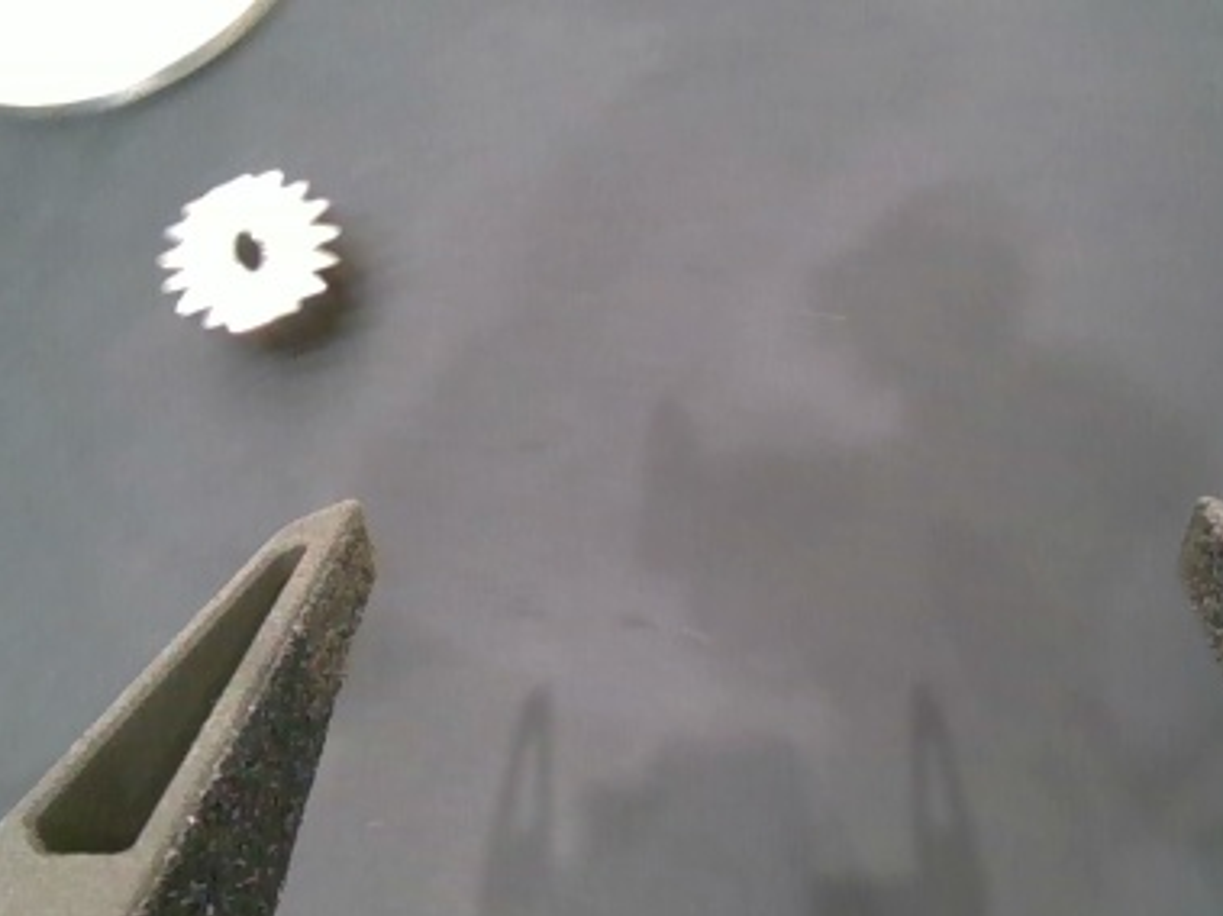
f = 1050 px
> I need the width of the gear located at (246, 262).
Around 45 mm across.
